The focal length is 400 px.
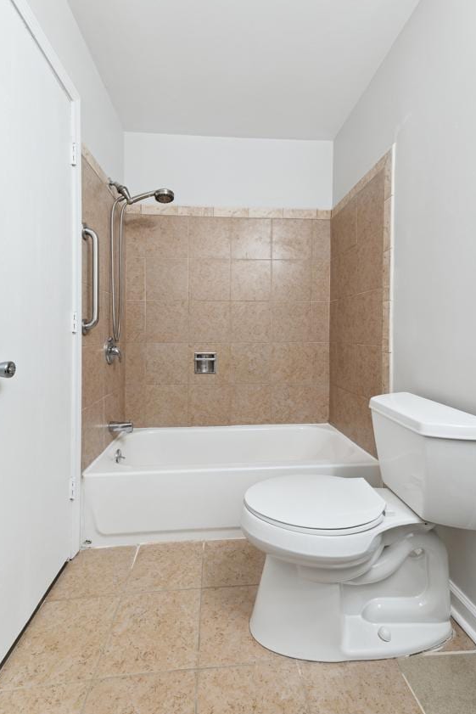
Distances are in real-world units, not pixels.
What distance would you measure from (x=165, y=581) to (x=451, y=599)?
1074 mm

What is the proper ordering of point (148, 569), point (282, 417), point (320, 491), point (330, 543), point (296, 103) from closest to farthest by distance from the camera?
point (330, 543), point (320, 491), point (148, 569), point (296, 103), point (282, 417)

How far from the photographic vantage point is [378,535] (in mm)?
1207

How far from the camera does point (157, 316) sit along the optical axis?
2692mm

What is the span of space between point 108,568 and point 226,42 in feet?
7.83

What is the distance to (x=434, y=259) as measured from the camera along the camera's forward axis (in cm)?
154

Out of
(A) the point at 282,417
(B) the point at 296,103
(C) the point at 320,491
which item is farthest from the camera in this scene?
(A) the point at 282,417

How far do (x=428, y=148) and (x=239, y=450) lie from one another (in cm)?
194

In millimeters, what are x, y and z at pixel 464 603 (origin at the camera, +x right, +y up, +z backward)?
(773, -841, -1376)

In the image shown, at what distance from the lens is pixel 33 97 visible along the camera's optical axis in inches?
51.5

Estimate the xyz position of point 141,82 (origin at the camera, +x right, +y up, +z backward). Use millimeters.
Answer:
(-511, 1445, -2131)

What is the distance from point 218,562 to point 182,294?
5.41 feet

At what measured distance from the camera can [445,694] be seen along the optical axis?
3.61 ft

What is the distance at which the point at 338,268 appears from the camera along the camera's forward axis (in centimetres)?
261

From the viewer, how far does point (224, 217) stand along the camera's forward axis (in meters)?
2.71

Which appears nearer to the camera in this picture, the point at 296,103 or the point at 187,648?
the point at 187,648

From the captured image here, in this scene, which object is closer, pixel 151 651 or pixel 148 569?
pixel 151 651

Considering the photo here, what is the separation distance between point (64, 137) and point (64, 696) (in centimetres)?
188

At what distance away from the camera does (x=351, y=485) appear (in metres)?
1.42

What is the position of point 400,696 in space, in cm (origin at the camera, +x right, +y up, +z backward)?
(44, -93, -109)

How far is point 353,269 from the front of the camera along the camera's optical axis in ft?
7.71

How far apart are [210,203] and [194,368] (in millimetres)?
1109

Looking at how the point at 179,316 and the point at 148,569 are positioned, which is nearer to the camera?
the point at 148,569
